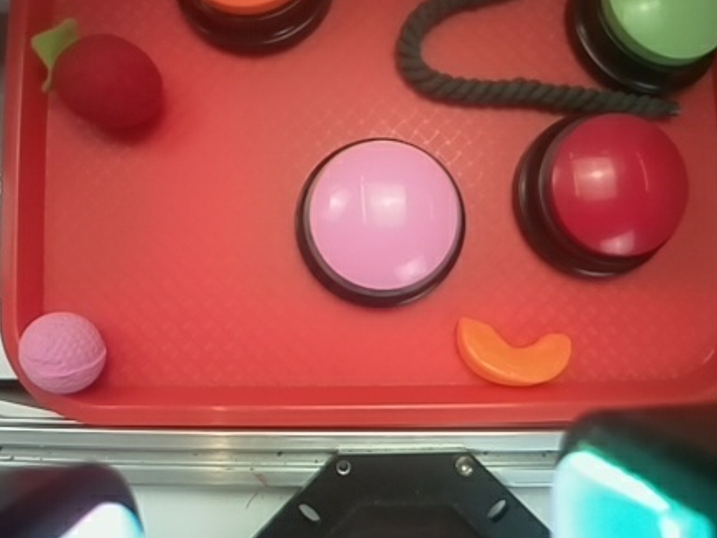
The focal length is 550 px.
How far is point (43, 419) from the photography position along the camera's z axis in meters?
0.282

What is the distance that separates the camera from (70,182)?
297 millimetres

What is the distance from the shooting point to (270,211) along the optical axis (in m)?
0.297

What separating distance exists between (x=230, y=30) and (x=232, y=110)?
4.0cm

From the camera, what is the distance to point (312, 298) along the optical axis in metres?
0.292

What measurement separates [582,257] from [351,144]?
13.1 cm

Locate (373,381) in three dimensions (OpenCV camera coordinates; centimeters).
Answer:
(0.8, 6.0, 28.8)

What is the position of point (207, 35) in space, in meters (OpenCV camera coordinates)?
(-0.082, -0.128, 0.300)

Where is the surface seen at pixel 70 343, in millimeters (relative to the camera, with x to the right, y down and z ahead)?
(-140, 36, 258)

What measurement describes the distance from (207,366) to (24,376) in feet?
0.298

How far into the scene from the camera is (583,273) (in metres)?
0.294

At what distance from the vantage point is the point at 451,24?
1.013ft

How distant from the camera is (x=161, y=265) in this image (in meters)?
0.293

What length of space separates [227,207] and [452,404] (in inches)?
6.23

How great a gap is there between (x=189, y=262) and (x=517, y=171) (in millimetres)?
183

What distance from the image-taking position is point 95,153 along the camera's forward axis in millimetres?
299

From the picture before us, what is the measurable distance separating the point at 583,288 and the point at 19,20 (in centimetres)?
34.4

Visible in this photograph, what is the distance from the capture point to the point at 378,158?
10.75 inches
